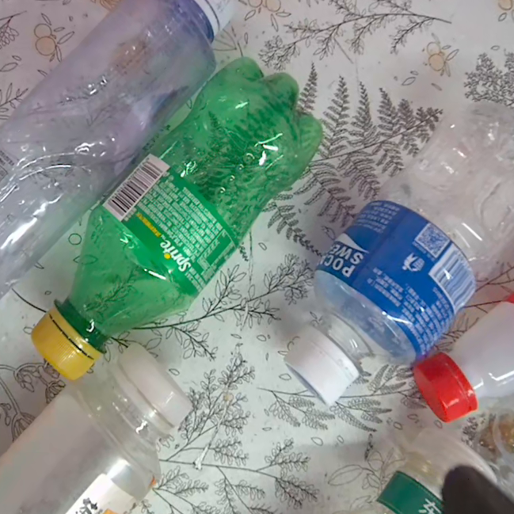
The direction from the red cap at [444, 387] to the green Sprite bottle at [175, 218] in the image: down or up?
up
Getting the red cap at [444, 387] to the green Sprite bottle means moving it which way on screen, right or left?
left
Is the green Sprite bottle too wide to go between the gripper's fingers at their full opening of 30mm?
yes
